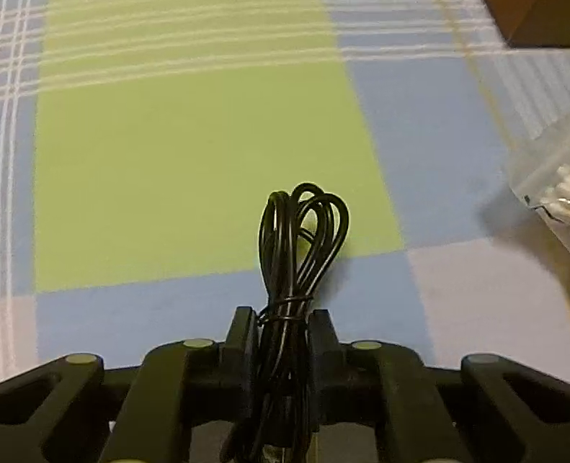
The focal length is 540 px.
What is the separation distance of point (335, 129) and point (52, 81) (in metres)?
0.135

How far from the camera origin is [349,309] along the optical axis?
0.674 feet

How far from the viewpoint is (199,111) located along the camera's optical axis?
233 millimetres

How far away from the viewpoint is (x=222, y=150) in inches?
8.92

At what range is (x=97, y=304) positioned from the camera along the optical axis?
0.643ft

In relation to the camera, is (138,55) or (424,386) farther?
(138,55)

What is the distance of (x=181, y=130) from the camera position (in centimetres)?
22.8

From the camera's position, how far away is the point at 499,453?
0.241ft

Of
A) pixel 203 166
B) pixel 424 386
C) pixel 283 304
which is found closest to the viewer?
pixel 424 386

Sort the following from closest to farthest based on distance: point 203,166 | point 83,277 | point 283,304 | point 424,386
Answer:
point 424,386 → point 283,304 → point 83,277 → point 203,166

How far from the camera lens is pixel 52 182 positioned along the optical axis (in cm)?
21.2

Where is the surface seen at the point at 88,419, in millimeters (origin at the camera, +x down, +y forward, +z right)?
(33, 84, -33)

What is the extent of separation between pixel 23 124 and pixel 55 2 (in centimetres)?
7.7

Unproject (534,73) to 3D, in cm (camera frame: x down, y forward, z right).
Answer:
(-8.5, 26.4, 13.7)

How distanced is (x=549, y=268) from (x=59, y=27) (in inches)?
10.39

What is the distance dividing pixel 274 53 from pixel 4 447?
222mm

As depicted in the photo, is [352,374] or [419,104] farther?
[419,104]

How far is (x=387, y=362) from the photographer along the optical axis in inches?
3.84

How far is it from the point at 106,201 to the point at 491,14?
232 millimetres

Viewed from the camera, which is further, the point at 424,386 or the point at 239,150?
the point at 239,150

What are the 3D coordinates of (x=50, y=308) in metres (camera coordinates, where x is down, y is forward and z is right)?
(0.031, 0.193, -0.090)

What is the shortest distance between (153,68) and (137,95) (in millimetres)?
17

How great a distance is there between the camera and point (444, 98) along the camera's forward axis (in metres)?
0.250
